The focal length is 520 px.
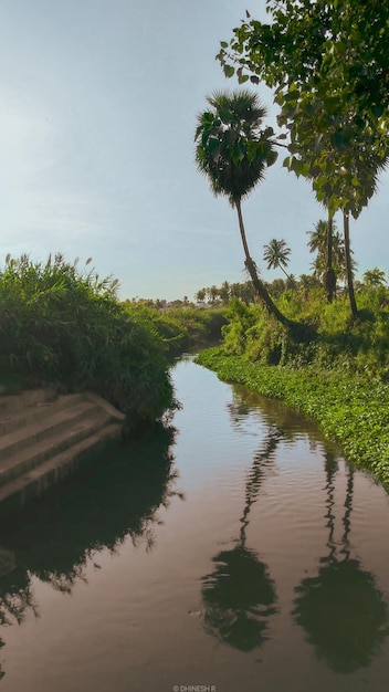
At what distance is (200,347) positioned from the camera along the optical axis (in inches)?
2205

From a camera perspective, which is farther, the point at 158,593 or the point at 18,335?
the point at 18,335

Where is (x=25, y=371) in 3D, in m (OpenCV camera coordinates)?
(-3.86, 0.60, 11.96)

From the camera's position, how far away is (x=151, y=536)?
684 cm

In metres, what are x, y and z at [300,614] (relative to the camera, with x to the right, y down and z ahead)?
(0.97, 2.47, 4.80)

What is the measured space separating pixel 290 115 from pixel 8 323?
8.88 meters

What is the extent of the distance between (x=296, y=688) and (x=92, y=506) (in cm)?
473

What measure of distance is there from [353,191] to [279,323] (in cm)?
2277

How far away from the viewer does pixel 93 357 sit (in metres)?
12.5

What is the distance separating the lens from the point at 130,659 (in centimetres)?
420

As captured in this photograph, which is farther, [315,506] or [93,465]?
[93,465]

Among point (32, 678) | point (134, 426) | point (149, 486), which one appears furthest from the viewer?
point (134, 426)

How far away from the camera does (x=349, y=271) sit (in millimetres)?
25281

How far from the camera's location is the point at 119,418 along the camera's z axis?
475 inches

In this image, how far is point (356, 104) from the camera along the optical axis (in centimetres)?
500

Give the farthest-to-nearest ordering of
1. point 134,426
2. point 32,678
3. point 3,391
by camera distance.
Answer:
point 134,426, point 3,391, point 32,678

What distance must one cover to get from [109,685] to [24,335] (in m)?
8.87

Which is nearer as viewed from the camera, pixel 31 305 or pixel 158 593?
pixel 158 593

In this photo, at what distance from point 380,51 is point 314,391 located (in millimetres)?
13875

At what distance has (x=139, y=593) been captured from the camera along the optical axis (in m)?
5.29

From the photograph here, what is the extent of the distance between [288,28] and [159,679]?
23.6ft

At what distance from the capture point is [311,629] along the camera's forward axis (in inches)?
179

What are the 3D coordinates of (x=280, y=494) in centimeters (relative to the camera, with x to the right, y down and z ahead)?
(136, 235, 827)
